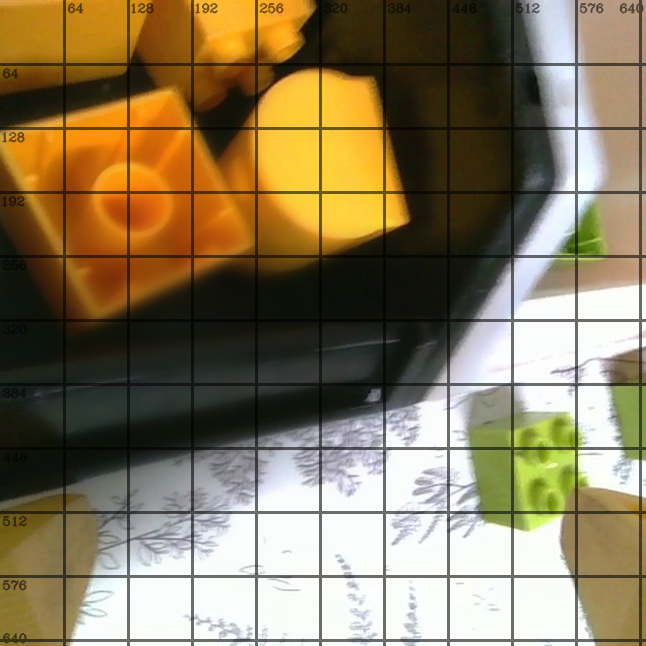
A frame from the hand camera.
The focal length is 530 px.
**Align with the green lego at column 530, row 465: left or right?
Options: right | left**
right

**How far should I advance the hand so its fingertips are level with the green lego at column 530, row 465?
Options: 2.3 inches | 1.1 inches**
2.3 inches

